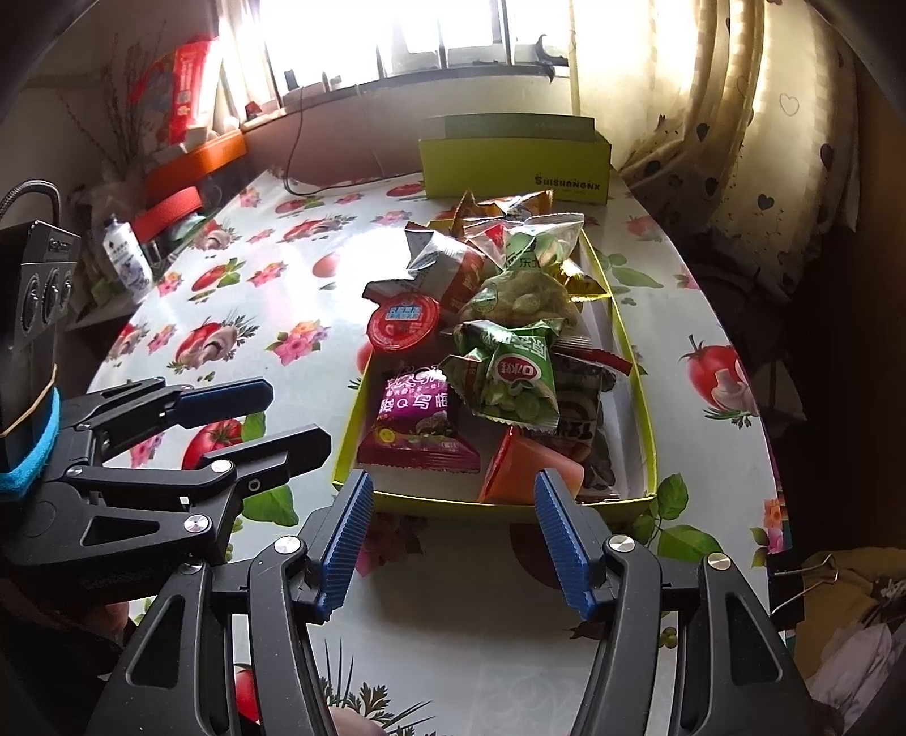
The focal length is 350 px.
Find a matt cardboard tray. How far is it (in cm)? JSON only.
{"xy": [627, 458], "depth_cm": 17.1}
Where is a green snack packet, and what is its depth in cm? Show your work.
Location: (501, 371)
Edges: (442, 370), (553, 375)
Size in the image = sqrt((553 - 442)^2 + (375 - 370)^2) = 111 px
Physical size ≈ 5.1 cm
Distance from the camera = focal length * physical size / size in the image = 350 * 5.1 / 111 = 16.1 cm
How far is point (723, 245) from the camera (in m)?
0.519
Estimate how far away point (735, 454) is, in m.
0.165
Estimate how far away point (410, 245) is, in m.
0.260
